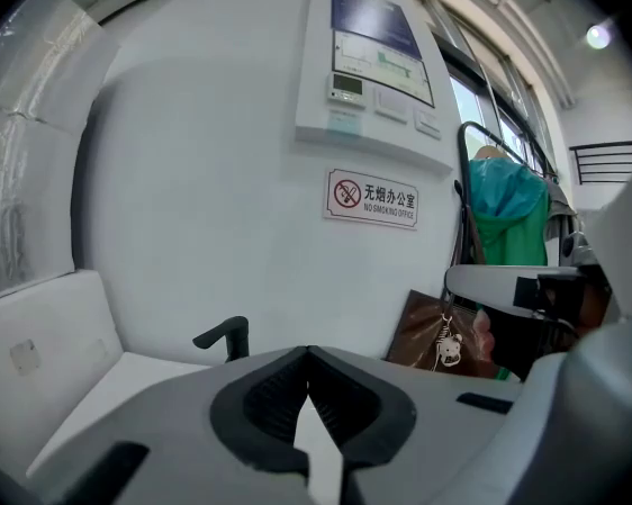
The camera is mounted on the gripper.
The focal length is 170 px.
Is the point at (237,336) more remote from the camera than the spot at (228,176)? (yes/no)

no

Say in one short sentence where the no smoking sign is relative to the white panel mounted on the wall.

The no smoking sign is on the wall below the white panel.

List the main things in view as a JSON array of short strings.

["no smoking sign", "white wall panel", "clothes rack", "green garment", "brown bag", "bear-shaped charm", "black armrest", "plastic-wrapped white block", "window", "ceiling light", "gripper jaws"]

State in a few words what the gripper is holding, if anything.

Nothing; it appears empty.

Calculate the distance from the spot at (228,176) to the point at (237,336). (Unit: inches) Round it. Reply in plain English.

The real-world distance between the spot at (228,176) and the point at (237,336) is approximately 13 inches.

